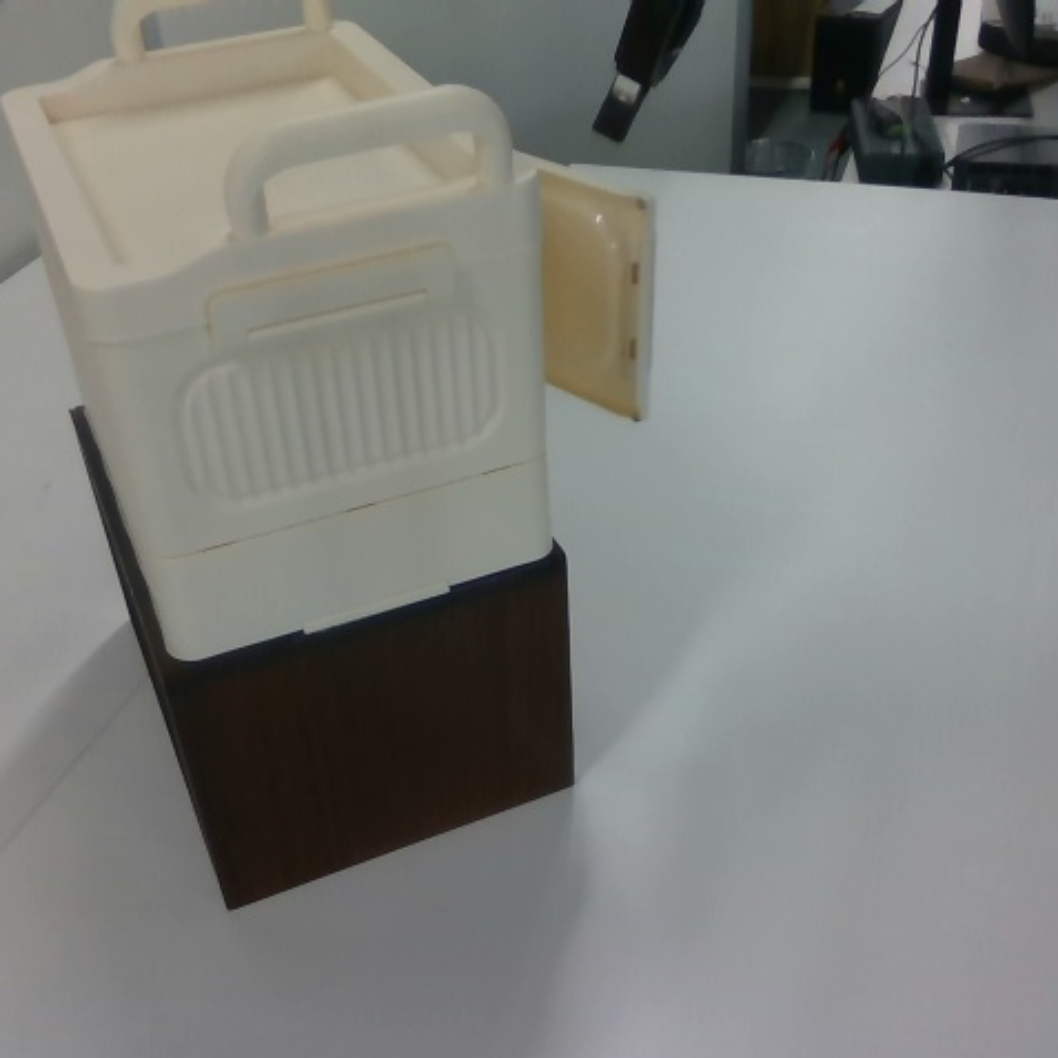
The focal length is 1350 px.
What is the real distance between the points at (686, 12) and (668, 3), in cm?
4.3
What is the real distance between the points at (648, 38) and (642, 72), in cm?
2.7
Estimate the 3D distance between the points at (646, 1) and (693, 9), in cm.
4.7
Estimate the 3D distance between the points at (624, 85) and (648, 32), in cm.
5.1
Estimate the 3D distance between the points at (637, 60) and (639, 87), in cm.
2.8
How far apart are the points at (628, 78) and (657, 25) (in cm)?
5.4
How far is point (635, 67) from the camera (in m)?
0.850
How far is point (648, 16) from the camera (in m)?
0.814
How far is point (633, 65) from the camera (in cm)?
84.8
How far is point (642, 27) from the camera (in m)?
0.823
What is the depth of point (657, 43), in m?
0.825
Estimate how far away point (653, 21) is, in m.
0.815
